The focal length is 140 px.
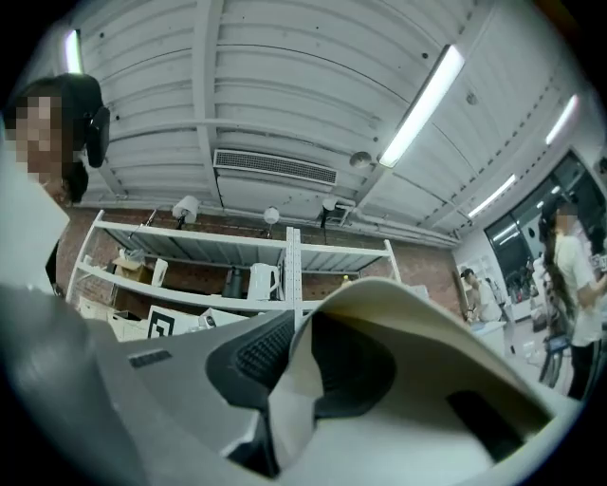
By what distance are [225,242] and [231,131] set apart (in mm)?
1137

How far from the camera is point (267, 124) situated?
3.122 ft

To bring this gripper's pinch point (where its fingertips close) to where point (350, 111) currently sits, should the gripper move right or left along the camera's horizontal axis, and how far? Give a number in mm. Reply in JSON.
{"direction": "right", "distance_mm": 455}

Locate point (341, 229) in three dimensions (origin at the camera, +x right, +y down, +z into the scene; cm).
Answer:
(58.0, -17.5, 202.9)

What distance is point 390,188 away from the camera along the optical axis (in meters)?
1.842

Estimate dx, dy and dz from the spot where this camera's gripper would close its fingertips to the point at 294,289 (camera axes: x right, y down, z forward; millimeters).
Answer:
(-42, 258, 773)

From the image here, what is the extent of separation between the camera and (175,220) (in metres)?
1.521

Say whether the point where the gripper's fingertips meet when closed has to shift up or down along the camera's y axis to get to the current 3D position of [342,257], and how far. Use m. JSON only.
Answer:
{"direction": "down", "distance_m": 0.103}

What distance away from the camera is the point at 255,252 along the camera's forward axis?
114.5 cm

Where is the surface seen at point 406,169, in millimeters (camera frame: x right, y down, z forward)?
(1391, -959, 1534)

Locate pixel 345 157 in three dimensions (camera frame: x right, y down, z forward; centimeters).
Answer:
(49.7, -96.1, 145.2)

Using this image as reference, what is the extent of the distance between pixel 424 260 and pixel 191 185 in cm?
429.6

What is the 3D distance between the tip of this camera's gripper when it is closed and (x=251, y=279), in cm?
90.4

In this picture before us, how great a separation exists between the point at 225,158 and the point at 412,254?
3.280m

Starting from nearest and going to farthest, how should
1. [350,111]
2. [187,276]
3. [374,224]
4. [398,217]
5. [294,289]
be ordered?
[294,289], [350,111], [187,276], [374,224], [398,217]

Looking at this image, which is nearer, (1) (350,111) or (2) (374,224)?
(1) (350,111)

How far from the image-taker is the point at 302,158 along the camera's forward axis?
1473mm

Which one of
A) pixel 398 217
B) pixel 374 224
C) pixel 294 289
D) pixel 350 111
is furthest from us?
pixel 398 217

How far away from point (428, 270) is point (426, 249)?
565mm

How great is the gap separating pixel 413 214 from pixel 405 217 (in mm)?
163

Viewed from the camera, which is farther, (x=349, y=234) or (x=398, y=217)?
(x=398, y=217)

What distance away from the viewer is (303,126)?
3.800 feet

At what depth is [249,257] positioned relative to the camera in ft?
4.108

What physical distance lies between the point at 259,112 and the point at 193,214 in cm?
107.6

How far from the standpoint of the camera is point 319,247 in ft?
3.600

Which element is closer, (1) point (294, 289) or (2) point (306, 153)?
(1) point (294, 289)

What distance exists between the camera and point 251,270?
963 millimetres
